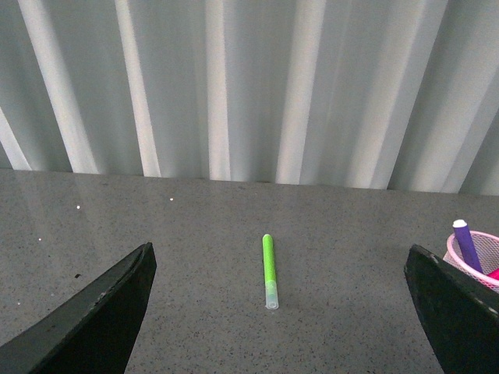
The purple pen @ (461, 230) lies roughly 382 mm from the fingertips.
